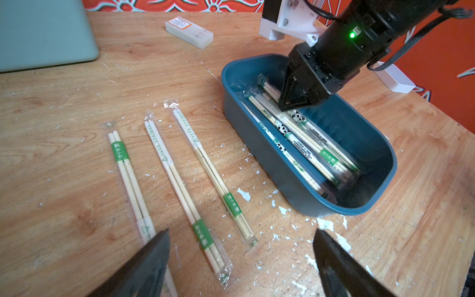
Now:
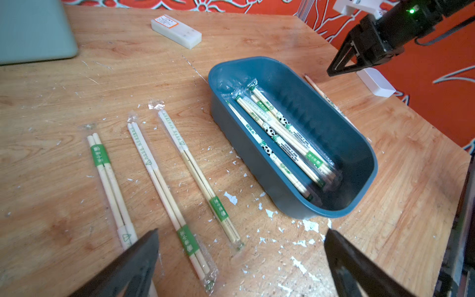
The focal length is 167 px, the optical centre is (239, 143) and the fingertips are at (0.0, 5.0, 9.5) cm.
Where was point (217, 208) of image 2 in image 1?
[230, 204]
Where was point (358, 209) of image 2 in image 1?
[375, 209]
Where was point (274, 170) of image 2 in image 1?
[288, 166]
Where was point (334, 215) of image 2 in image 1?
[351, 213]
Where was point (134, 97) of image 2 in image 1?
[151, 97]
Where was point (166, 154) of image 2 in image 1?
[181, 151]
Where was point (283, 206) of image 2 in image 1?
[296, 204]
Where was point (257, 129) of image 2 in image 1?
[270, 126]
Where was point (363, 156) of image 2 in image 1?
[380, 153]
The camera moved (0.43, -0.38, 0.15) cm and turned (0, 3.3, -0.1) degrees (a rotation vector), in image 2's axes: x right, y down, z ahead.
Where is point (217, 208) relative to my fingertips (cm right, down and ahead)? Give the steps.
Match in image 1: (230, 204)
Lens distortion: small
With the camera's turn undone = (230, 204) rotated by (0, -3.3, 0.1) degrees = (220, 204)
Shift in y = 204 - 208 = -4 px, too small to triangulate
Depth ≈ 19.4 cm
Right of the camera ≈ -2.6 cm
Down from the camera ≈ 7.1 cm
Offset = (right, down, depth) - fingertips = (-2.6, 7.1, 19.4) - (0.0, 5.0, 9.5) = (-2.6, 2.1, 9.9) cm
Would the fingertips close on that exact spot? no
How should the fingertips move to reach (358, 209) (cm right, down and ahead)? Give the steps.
Match in image 1: (375, 209)
Lens distortion: small
With the camera's turn undone = (375, 209) rotated by (0, -3.3, 0.1) degrees = (360, 206)
Shift in y = 206 - 209 = -3 px, too small to triangulate
Depth ≈ 25.6 cm
Right of the camera ≈ 18.3 cm
Down from the camera ≈ 9.5 cm
Offset = (right, down, depth) - fingertips = (18.3, 9.5, 25.6) - (0.0, 5.0, 9.5) = (18.3, 4.5, 16.1) cm
Would the fingertips close on that exact spot? no
